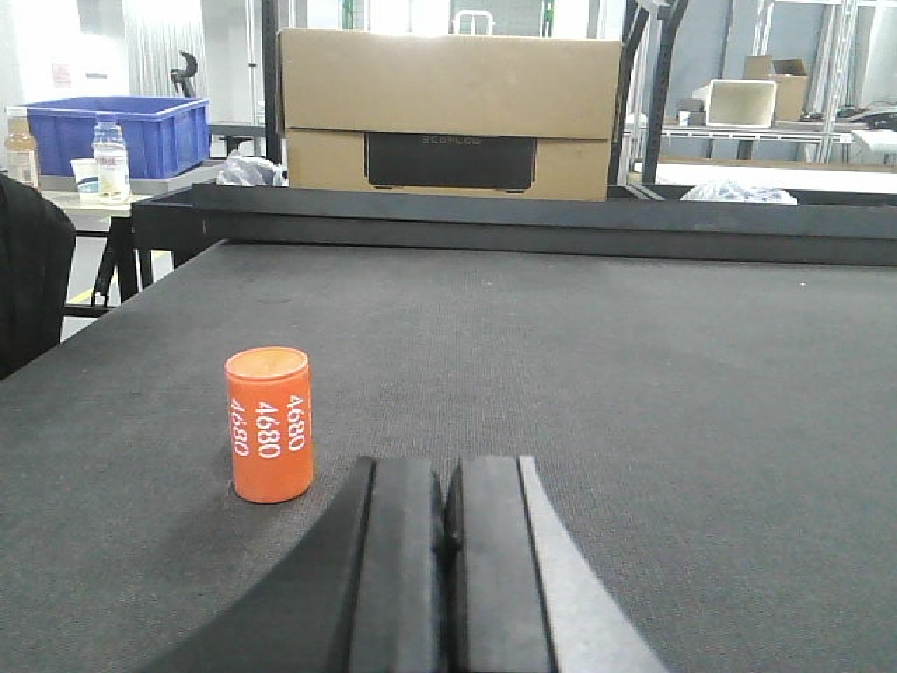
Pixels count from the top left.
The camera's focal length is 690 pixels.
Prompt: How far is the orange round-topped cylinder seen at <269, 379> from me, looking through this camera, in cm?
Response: 36.5 cm.

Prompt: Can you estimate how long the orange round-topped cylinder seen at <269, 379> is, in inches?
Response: 3.4 in.

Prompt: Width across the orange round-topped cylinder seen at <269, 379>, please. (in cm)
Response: 4.2 cm.

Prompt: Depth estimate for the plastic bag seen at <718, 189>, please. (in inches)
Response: 66.6 in.

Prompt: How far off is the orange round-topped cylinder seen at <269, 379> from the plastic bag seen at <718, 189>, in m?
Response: 1.570 m.

